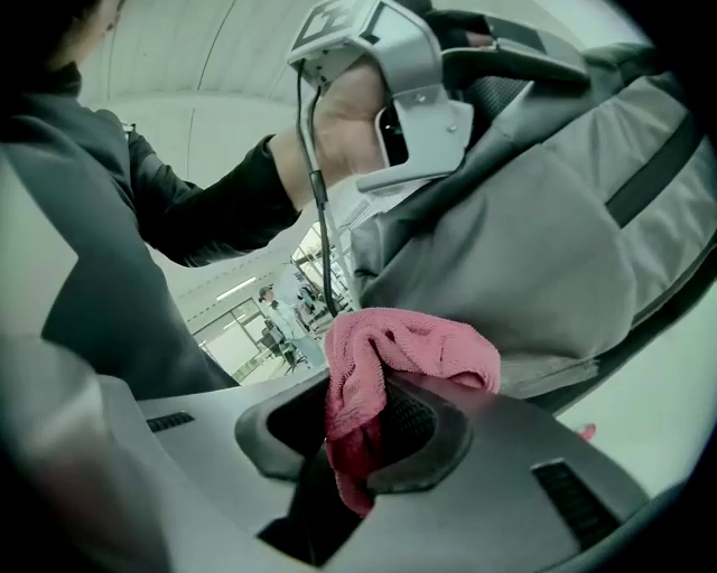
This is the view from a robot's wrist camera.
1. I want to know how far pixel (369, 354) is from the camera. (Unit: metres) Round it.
around 0.09 metres
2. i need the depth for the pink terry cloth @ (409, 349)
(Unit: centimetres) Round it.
around 9 centimetres
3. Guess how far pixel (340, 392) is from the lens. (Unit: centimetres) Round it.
around 9 centimetres
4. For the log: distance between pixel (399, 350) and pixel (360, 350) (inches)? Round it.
around 1 inch
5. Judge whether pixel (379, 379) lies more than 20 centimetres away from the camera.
no
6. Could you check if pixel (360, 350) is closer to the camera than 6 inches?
yes
